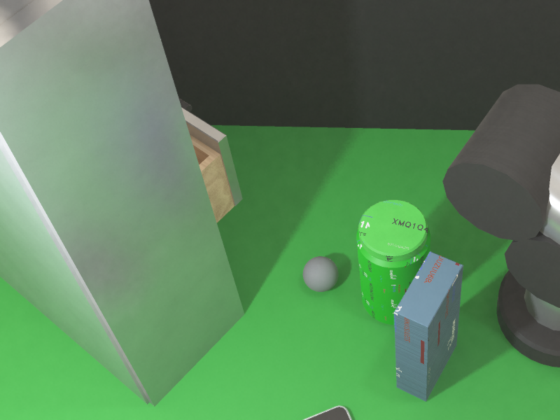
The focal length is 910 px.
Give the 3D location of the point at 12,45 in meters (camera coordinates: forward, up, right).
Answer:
(0.621, 0.113, -0.182)

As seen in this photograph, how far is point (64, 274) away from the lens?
2.771 ft

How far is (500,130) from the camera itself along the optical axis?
2.792 ft

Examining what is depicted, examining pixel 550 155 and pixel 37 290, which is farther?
pixel 37 290

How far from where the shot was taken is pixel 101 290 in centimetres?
84.5

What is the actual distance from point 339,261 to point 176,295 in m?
0.253

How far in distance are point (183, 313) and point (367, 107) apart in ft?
1.323

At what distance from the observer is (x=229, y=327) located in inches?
42.70

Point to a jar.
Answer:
(390, 255)

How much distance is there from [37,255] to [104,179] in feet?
0.494

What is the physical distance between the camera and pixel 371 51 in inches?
44.36

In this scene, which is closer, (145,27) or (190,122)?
(145,27)

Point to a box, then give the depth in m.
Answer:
(428,325), 0.867 m

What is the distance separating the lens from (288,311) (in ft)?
3.585

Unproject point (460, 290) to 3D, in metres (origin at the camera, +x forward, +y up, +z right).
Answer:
(0.936, -0.083, 0.186)

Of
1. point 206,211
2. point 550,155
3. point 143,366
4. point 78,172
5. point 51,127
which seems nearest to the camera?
point 51,127

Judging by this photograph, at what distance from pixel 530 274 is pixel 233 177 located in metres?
0.323

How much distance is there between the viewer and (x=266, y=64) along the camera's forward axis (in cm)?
116.9

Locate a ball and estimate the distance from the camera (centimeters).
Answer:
(320, 274), 107.2 centimeters

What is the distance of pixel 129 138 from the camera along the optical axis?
766mm
